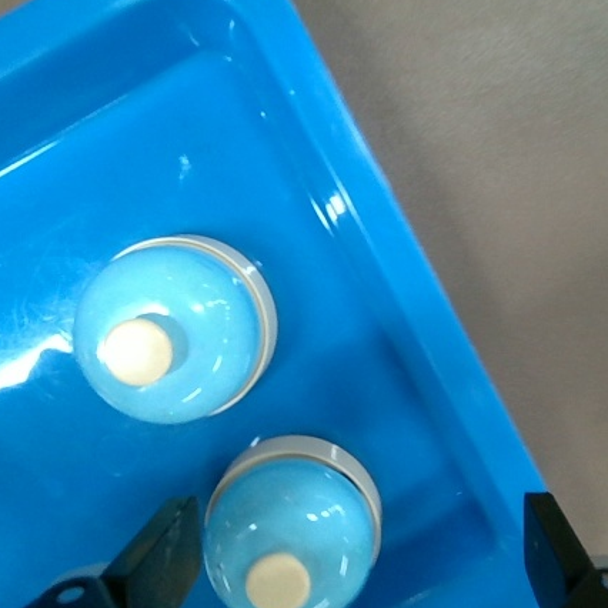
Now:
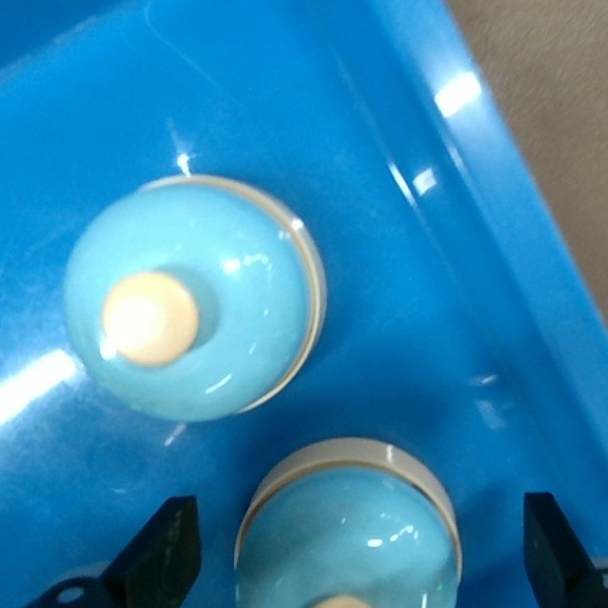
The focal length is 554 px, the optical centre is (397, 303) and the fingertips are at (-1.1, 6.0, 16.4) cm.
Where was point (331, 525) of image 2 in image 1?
[276, 501]
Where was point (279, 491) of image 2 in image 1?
[240, 475]
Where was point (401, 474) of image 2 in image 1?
[335, 466]
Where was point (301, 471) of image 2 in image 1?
[259, 460]
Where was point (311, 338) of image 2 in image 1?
[264, 357]
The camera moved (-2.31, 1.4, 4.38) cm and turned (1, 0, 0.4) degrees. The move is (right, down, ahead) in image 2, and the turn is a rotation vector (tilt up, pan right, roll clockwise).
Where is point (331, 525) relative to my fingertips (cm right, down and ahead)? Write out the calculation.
In image 1: (276, 501)
Lens distortion: small
Corrected for the turn = (276, 501) rotated by (-1, 0, -0.4) degrees = (277, 513)
Parallax in x = 277 - 331 = -54 px
Pixels from centre = 277 - 397 = -120 px
Depth = (focal length × move right - pixels from centre × move ahead) / parallax = (554 × (-2.31) - (-120) × 4.38) / (-54) = (-1279.74 - (-525.6)) / (-54) = -754.14 / (-54) = 14.0 cm
Right of the camera = (x - centre x) × depth / focal length = (331 - 397) × 14.0 / 554 = -1.7 cm
Down from the camera = (y - centre y) × depth / focal length = (525 - 303) × 14.0 / 554 = 5.6 cm
Offset = (right, down, depth) - fingertips = (-1.7, 5.6, 14.0) - (-1.1, 6.0, 16.4) = (-0.6, -0.4, -2.4) cm
Between the fingers? yes
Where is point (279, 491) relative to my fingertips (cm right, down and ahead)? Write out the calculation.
In image 1: (240, 475)
Lens distortion: small
Corrected for the turn = (240, 475) rotated by (-1, 0, -0.4) degrees = (240, 487)
Parallax in x = 240 - 279 = -39 px
Pixels from centre = 240 - 397 = -157 px
Depth = (focal length × move right - pixels from centre × move ahead) / parallax = (554 × (-2.31) - (-157) × 4.38) / (-39) = (-1279.74 - (-687.66)) / (-39) = -592.08 / (-39) = 15.2 cm
Right of the camera = (x - centre x) × depth / focal length = (279 - 397) × 15.2 / 554 = -3.2 cm
Down from the camera = (y - centre y) × depth / focal length = (491 - 303) × 15.2 / 554 = 5.2 cm
Offset = (right, down, depth) - fingertips = (-3.2, 5.2, 15.2) - (-1.1, 6.0, 16.4) = (-2.1, -0.8, -1.2) cm
Between the fingers? maybe
